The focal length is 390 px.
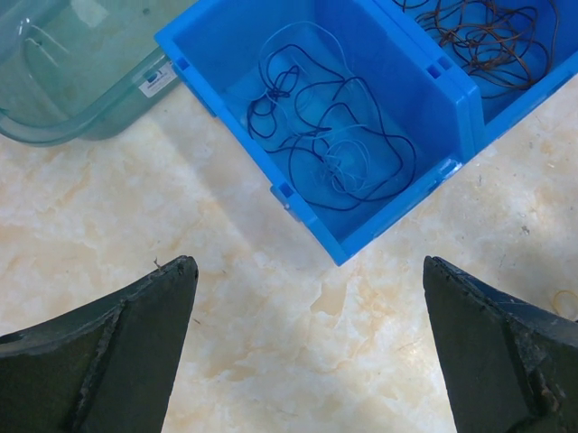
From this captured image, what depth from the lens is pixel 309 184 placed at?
1.296ft

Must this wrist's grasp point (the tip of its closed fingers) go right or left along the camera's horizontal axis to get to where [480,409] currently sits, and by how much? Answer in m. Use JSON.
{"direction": "right", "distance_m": 0.041}

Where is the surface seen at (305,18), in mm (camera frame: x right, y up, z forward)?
(17, 201, 392)

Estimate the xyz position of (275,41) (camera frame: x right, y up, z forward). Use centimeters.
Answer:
(-1.3, 18.0, 40.2)

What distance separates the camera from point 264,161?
29.3cm

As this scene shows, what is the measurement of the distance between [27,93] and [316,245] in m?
0.362

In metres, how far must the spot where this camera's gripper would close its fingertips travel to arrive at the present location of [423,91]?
0.219

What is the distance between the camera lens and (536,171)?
370 millimetres

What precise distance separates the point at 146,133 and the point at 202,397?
28.2 cm

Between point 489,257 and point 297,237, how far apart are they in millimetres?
187

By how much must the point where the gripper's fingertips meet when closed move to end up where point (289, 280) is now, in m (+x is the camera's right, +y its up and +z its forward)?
(-0.007, -0.045, 0.240)

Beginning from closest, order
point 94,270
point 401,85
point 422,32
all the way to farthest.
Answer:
point 422,32
point 401,85
point 94,270

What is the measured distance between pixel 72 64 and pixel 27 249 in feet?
0.709

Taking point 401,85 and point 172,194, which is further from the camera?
point 172,194

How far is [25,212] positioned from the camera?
44.0 cm

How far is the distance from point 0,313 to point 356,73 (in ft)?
1.481

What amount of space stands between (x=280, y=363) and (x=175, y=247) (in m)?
0.159

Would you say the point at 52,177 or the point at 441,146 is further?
the point at 52,177

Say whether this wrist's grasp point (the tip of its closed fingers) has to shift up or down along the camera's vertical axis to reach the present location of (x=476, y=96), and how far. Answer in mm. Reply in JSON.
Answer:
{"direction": "up", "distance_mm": 109}

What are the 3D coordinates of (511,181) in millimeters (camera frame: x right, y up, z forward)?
(220, 34, 372)

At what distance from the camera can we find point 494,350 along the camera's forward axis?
0.088m

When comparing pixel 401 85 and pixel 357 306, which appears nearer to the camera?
pixel 401 85

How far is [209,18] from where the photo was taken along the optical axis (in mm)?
326

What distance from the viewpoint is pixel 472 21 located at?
0.395 m

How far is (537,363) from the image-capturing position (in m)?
0.071

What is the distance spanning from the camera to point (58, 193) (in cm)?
43.8

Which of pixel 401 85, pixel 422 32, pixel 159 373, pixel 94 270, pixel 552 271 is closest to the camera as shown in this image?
pixel 159 373
